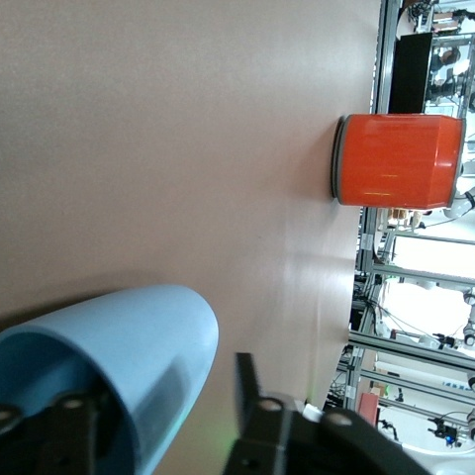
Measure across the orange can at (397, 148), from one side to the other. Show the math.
Real size ≈ 16.7 cm
Edge pixels: (394, 207), (400, 114)
Apparent size = √((400 − 394)² + (207 − 114)²) = 93 px
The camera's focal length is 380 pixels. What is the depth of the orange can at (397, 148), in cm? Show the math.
Depth = focal length × real size / apparent size = 380 × 16.7 / 93 = 68.2 cm
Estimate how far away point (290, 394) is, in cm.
65.7
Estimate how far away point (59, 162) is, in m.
0.18
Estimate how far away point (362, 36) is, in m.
0.83
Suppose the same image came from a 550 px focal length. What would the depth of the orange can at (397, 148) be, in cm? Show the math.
Depth = focal length × real size / apparent size = 550 × 16.7 / 93 = 98.8 cm
